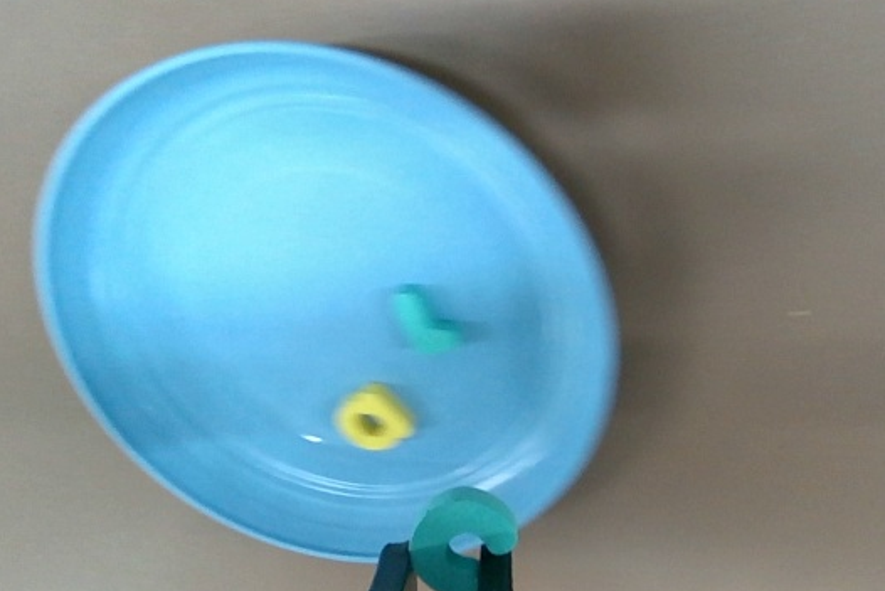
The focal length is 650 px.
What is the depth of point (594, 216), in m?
0.210
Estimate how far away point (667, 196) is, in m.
0.204
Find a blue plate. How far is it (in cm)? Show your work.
Position in the image: (243, 204)
Edges: (52, 163), (598, 437)
Apparent size = √((598 − 52)² + (437 − 163)²) = 611 px
True size ≈ 19.4 cm
Depth = focal length × true size / apparent size = 650 × 19.4 / 611 = 20.6 cm
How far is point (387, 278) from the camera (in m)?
0.227
